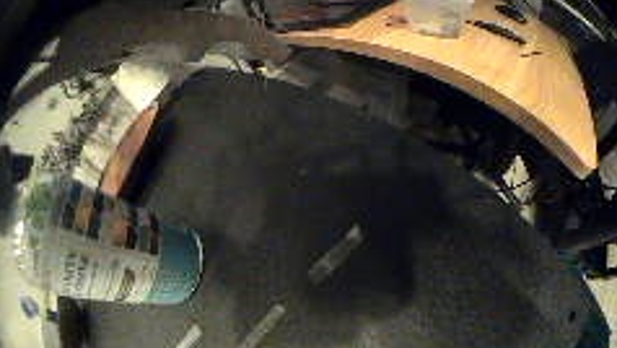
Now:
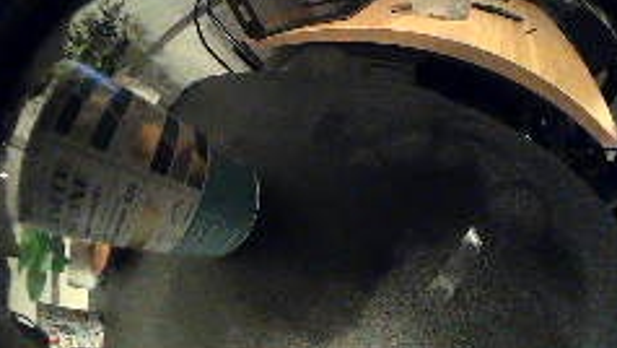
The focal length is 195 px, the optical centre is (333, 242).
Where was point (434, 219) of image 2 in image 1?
[329, 217]
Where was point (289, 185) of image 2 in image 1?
[244, 180]
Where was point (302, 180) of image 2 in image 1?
[253, 177]
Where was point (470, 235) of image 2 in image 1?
[353, 232]
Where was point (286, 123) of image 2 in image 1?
[255, 129]
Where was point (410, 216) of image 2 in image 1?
[314, 213]
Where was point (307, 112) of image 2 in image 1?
[271, 123]
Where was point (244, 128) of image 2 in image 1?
[228, 127]
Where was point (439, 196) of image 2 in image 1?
[339, 200]
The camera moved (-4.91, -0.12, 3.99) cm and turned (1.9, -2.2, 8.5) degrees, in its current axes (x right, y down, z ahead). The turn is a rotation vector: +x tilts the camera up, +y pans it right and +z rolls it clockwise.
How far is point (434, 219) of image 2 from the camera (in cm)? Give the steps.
Match in image 1: (329, 217)
Lens distortion: too large to triangulate
Depth by eye ≈ 8.9 cm
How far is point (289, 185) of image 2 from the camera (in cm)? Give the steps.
Match in image 1: (244, 180)
Lens distortion: too large to triangulate
Depth by eye ≈ 11.9 cm
